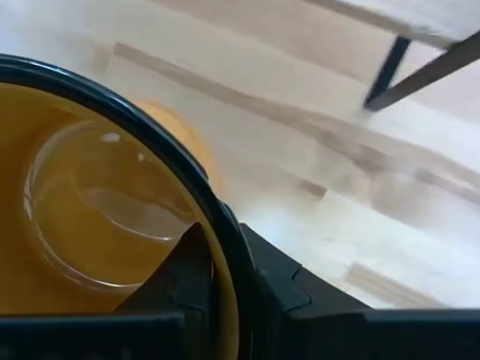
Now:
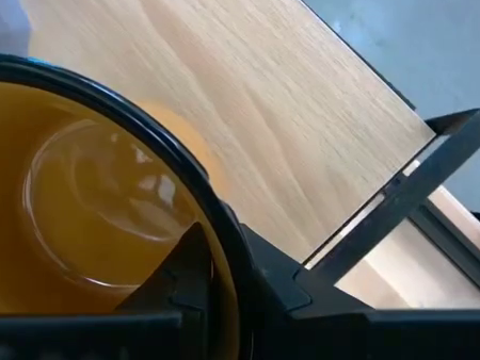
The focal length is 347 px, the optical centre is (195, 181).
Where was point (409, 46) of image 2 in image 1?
out of view
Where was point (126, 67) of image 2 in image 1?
out of view
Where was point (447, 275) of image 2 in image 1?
out of view
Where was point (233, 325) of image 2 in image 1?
on the gripper
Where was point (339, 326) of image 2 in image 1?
on the gripper
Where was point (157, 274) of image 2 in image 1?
on the gripper
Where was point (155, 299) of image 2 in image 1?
on the gripper
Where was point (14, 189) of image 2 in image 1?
moved
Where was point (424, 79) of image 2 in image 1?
out of view
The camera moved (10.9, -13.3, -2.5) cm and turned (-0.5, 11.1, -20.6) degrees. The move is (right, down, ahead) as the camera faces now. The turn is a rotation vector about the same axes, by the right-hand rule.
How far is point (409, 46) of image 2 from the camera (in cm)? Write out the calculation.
Same point in image 1: out of view, so can't triangulate
Depth ≈ 94.2 cm
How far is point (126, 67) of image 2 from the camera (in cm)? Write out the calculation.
Same point in image 1: out of view, so can't triangulate
Depth ≈ 18.4 cm
